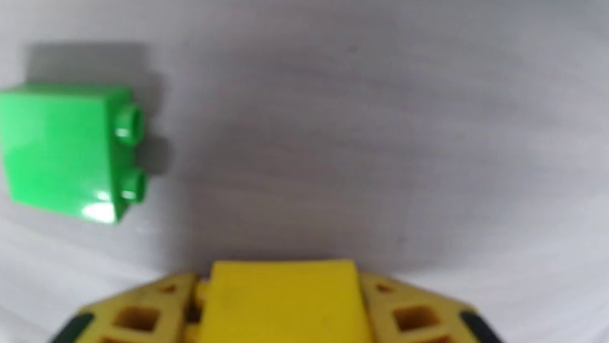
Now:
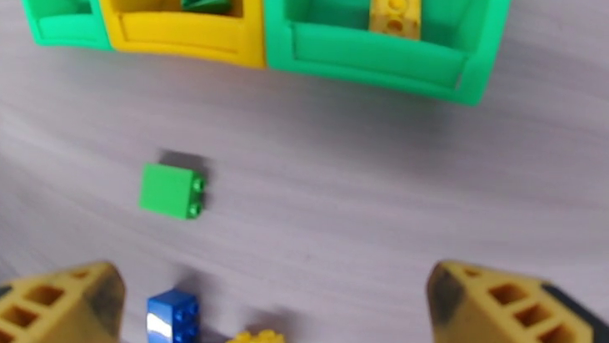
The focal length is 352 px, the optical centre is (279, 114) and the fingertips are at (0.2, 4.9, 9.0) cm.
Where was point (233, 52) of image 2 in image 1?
out of view
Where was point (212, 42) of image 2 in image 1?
out of view
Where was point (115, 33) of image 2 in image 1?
out of view
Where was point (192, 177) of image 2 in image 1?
[111, 113]
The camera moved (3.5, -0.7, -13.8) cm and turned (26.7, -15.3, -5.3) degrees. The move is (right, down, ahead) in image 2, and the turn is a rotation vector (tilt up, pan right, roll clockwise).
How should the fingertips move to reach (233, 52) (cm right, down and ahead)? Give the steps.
Match in image 1: out of view, so can't triangulate
Estimated depth ≈ 19.7 cm
Right of the camera = (x - centre x) · depth / focal length = (233 - 279) · 19.7 / 352 = -2.6 cm
Down from the camera = (y - centre y) · depth / focal length = (52 - 114) · 19.7 / 352 = -3.5 cm
Offset = (right, down, depth) - fingertips = (-2.6, -3.5, 19.7) - (0.2, 4.9, 9.0) = (-2.8, -8.4, 10.7) cm
Between the fingers? no
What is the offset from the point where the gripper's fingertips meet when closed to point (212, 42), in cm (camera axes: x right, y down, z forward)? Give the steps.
Match in image 1: out of view, so can't triangulate
Estimated depth ≈ 20.0 cm
Right of the camera = (x - centre x) · depth / focal length = (212 - 279) · 20.0 / 352 = -3.8 cm
Down from the camera = (y - centre y) · depth / focal length = (42 - 114) · 20.0 / 352 = -4.1 cm
Offset = (right, down, depth) - fingertips = (-3.8, -4.1, 20.0) - (0.2, 4.9, 9.0) = (-4.0, -9.0, 11.0) cm
Between the fingers? no
